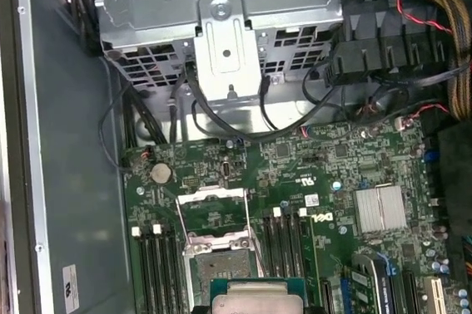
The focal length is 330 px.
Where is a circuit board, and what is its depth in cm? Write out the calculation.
Position in the image: (302, 182)
Endpoints: (130, 243), (441, 234)
Span in pixels = √((441 − 130)² + (243 − 234)²) = 311 px
True span ≈ 30.4 cm
Distance = focal length × true span / span in pixels = 330 × 30.4 / 311 = 32.3 cm
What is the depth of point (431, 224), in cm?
32.4
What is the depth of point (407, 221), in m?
0.324
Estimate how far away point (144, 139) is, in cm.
35.0
